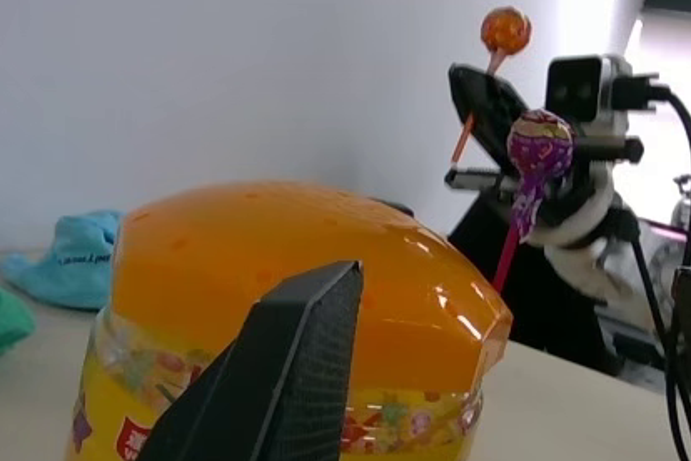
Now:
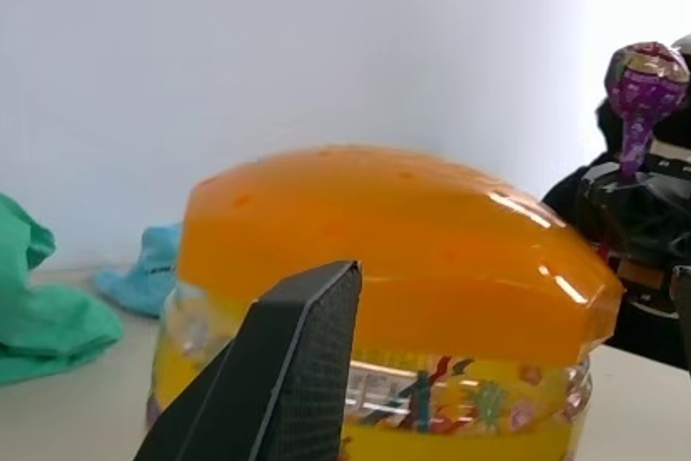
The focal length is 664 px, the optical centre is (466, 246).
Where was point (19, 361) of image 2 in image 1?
out of view
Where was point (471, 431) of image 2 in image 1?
[379, 448]
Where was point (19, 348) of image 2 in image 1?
out of view
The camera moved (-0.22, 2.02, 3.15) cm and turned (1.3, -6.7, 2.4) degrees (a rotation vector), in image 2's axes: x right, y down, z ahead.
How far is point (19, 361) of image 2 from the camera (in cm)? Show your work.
In image 1: out of view, so can't triangulate
Depth ≈ 47.6 cm
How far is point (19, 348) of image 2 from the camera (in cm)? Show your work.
In image 1: out of view, so can't triangulate
Depth ≈ 47.6 cm
